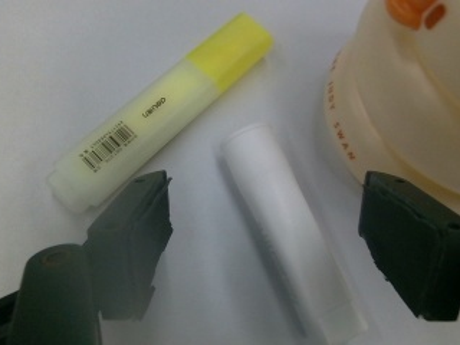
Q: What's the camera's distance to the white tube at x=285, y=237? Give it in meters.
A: 0.119 m.
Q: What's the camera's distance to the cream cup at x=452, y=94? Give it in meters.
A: 0.084 m.
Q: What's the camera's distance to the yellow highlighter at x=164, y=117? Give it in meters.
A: 0.135 m.
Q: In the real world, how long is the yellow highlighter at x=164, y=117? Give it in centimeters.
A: 12.0 cm.
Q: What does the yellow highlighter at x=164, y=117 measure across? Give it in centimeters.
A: 2.3 cm.
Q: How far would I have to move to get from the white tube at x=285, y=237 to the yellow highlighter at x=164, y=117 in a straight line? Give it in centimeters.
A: 7.2 cm.
